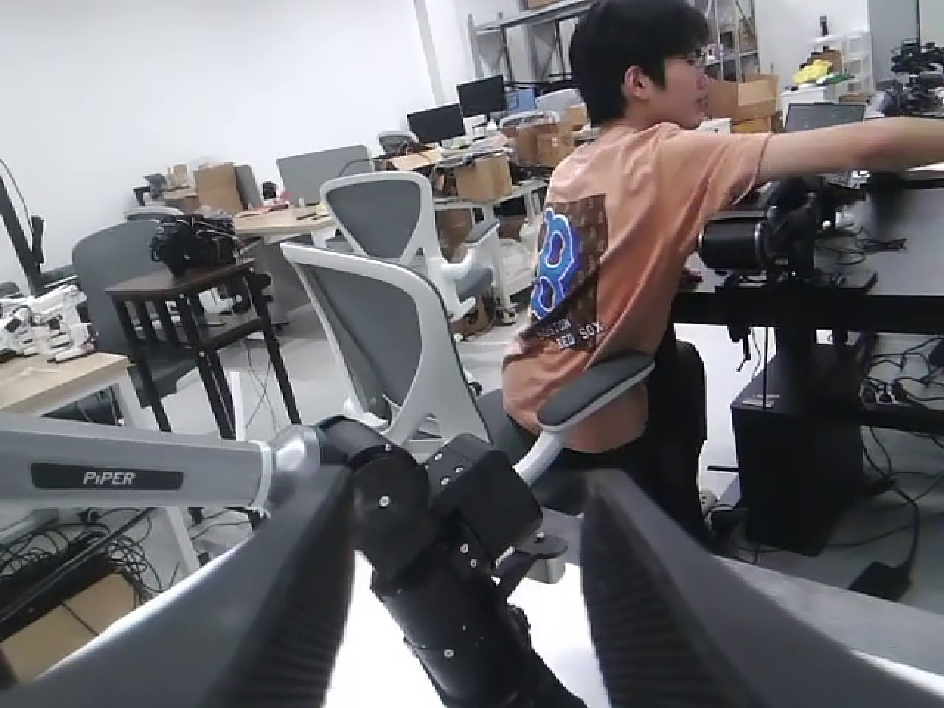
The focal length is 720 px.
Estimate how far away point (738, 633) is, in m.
0.073
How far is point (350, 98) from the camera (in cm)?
546.7
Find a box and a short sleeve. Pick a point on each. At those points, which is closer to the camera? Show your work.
Box: pixel (742, 102), depth ≈ 607.7 cm
Short sleeve: pixel (705, 168), depth ≈ 115.5 cm
Depths: 115.5 < 607.7
Closer: short sleeve
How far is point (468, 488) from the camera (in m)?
0.439
